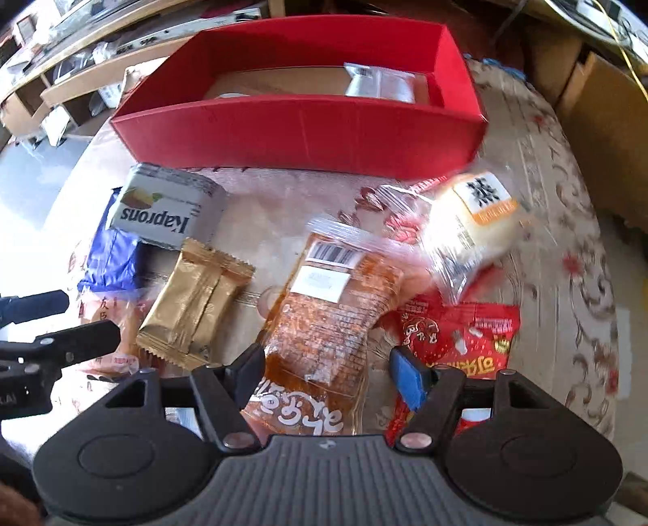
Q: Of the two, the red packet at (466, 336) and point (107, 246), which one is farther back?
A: point (107, 246)
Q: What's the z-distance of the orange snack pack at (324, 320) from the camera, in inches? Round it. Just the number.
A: 5
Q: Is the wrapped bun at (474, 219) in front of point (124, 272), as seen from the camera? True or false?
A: True.
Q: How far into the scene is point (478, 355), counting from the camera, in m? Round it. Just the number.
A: 0.14
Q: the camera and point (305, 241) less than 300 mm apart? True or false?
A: True.
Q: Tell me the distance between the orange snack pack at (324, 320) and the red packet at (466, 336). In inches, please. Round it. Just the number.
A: 3
